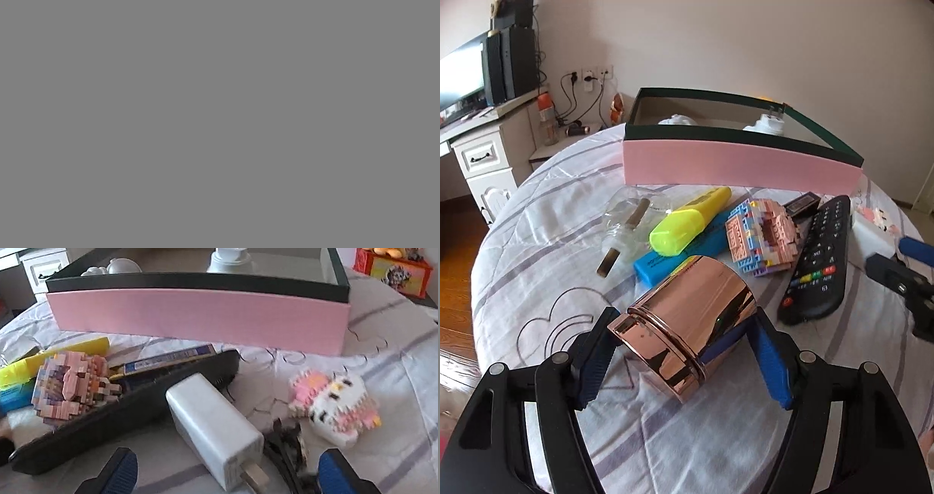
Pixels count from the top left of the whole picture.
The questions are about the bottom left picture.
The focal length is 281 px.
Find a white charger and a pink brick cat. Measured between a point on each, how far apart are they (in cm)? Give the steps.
White charger: at (219, 427), depth ≈ 11.9 cm
Pink brick cat: at (336, 405), depth ≈ 13.9 cm
Offset in the image plane ≈ 6.2 cm
Depth offset = 13.9 - 11.9 = 2.0 cm
Total distance = √(offset in the image plane² + depth offset²) = √(6.2² + 2.0²) = 6.5 cm
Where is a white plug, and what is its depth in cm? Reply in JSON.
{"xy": [230, 260], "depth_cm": 23.8}
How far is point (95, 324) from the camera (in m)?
0.242
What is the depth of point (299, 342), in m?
0.206
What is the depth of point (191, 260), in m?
0.362
